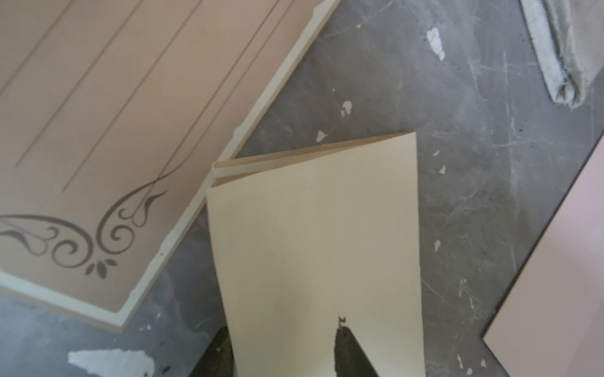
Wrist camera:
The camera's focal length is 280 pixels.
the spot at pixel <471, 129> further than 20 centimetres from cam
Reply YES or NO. NO
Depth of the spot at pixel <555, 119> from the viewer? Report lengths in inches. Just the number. 7.6
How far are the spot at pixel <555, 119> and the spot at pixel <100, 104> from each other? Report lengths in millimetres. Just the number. 253
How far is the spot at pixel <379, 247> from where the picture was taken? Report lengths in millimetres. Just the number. 128
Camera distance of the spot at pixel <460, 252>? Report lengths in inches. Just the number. 6.5
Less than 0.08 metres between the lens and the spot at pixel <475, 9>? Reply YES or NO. NO
